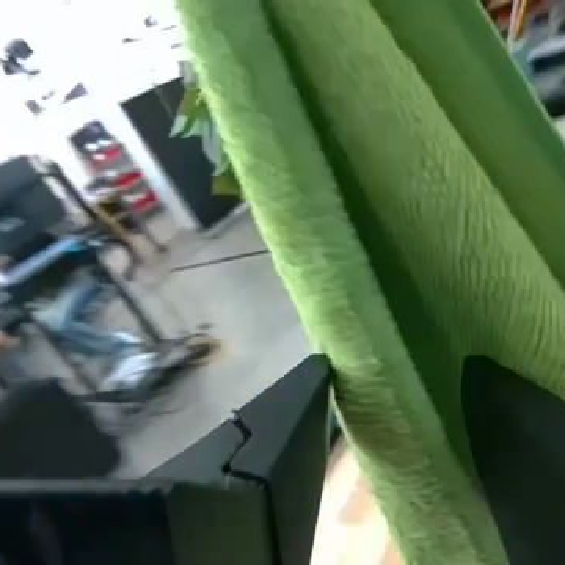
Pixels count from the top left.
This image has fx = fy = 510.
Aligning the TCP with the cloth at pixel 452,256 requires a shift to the right.
